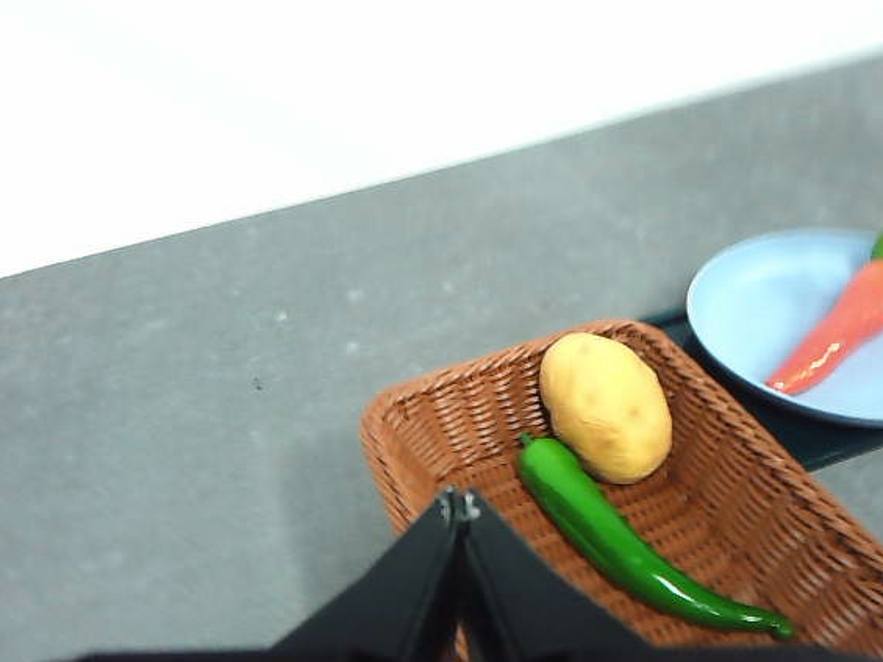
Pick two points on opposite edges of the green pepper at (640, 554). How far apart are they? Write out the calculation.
Real size: about 13.8 cm
Endpoints: (519, 459), (738, 630)
Size in the image = sqrt((738 - 519)^2 + (630 - 459)^2) = 278 px
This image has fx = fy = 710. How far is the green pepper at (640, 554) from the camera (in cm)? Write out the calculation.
Depth = focal length * real size / size in the image = 710 * 13.8 / 278 = 35.2 cm
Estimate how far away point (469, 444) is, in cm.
44.8
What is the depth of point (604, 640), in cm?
7.9
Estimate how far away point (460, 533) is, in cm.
11.1
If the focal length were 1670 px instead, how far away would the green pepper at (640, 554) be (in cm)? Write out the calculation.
Depth = focal length * real size / size in the image = 1670 * 13.8 / 278 = 82.9 cm
